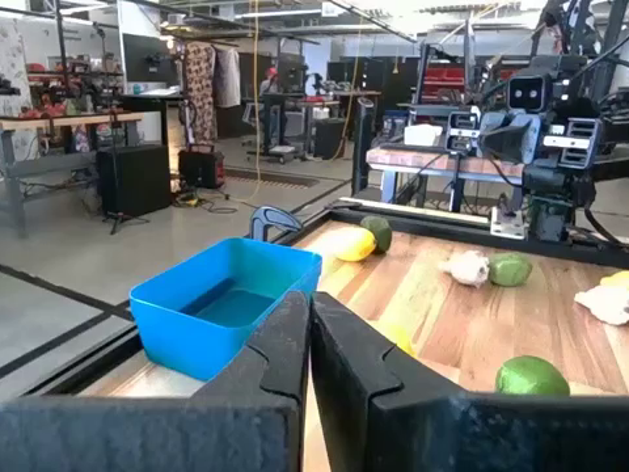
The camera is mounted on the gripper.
1. How far would the fingers have to move in a straight line to touch the blue basket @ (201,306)? A rough figure will do. Don't use digits.
Thirty-eight centimetres.
